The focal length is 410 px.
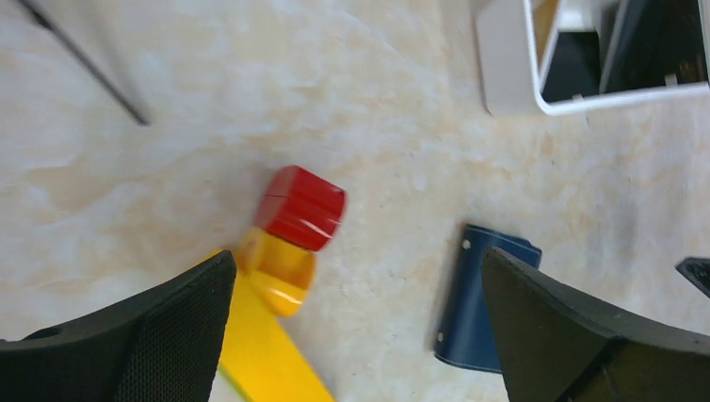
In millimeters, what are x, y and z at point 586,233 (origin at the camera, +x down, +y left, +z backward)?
(31, -218, -377)

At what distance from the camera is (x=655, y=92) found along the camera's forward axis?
31.2cm

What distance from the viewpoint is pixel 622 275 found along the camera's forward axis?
0.400m

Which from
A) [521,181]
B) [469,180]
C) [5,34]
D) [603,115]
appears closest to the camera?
[5,34]

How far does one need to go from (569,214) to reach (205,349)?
0.348 m

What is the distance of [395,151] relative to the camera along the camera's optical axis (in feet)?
0.972

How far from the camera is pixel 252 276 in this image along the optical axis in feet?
0.648

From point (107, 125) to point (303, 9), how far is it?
0.457 ft

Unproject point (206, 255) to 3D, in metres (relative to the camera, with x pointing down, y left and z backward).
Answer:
(0.033, 0.090, -0.247)

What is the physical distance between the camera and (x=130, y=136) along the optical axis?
230 mm

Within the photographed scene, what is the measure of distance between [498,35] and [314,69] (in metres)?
0.135

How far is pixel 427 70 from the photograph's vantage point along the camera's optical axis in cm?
30.5

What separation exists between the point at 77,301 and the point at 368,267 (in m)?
0.176

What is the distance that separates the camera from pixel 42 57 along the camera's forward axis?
21.4 centimetres

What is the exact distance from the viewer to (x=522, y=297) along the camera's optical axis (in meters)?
0.110

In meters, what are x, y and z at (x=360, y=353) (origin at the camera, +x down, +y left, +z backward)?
(0.109, -0.004, -0.289)

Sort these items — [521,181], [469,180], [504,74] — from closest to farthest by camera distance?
1. [504,74]
2. [469,180]
3. [521,181]

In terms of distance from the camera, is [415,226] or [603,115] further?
[603,115]

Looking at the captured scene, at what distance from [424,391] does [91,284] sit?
0.240 meters

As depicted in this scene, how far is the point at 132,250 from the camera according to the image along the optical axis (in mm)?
232

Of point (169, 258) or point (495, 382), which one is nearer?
point (169, 258)

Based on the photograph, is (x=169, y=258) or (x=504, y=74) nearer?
(x=169, y=258)

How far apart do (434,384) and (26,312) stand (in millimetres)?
270
